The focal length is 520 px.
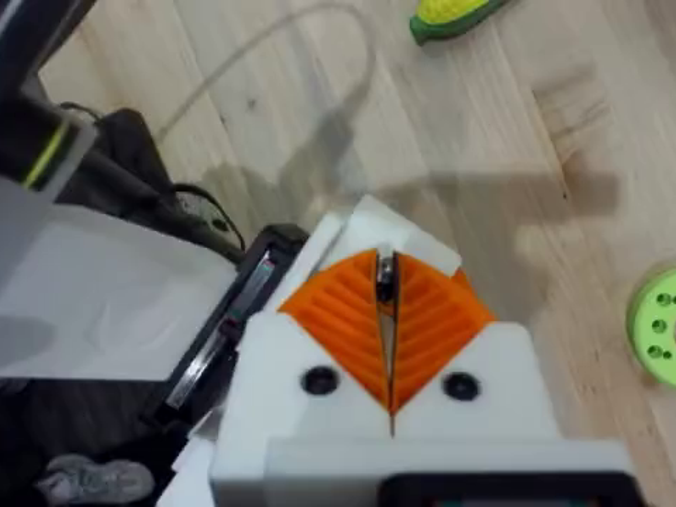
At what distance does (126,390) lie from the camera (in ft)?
4.845

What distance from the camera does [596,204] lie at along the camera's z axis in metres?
0.367

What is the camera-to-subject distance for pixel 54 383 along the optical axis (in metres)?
1.523

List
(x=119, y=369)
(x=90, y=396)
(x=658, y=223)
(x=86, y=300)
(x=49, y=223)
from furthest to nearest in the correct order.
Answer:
(x=90, y=396) > (x=658, y=223) > (x=119, y=369) > (x=86, y=300) > (x=49, y=223)

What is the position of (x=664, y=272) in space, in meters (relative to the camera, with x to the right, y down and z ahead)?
(0.238, 0.014, 0.357)

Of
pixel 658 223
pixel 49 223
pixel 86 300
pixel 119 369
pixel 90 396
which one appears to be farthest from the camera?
pixel 90 396

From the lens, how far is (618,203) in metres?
0.363

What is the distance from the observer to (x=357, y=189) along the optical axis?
401mm

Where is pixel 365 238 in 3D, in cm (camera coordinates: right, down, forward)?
(1.2, -0.6, 22.2)

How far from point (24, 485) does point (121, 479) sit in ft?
0.975

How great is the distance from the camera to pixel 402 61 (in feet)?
1.258

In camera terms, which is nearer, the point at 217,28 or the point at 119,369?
the point at 119,369

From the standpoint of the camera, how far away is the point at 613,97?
1.168ft

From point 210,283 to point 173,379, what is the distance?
0.144 feet

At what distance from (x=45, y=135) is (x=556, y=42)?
348 mm

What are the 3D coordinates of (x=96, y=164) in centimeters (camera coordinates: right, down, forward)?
(-11.0, -4.1, 24.6)

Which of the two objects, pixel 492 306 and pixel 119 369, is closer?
pixel 119 369

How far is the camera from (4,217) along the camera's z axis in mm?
143

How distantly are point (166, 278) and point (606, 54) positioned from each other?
33.6 cm

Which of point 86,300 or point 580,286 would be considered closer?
point 86,300

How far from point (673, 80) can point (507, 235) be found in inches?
6.30

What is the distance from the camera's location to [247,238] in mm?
426

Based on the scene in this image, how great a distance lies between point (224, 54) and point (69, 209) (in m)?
0.284
